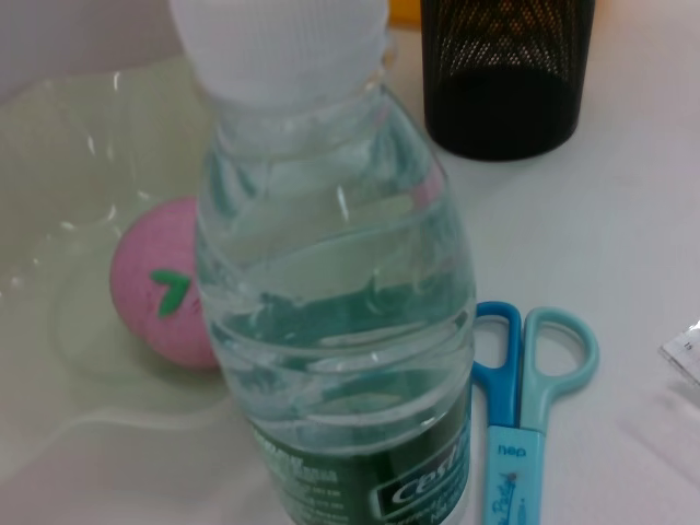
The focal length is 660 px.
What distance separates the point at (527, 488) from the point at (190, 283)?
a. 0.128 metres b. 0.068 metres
a.
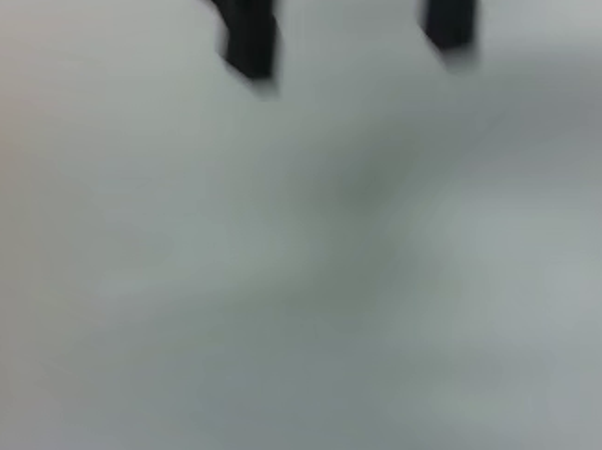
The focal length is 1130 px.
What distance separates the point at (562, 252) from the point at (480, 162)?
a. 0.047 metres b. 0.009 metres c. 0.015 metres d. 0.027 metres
a.
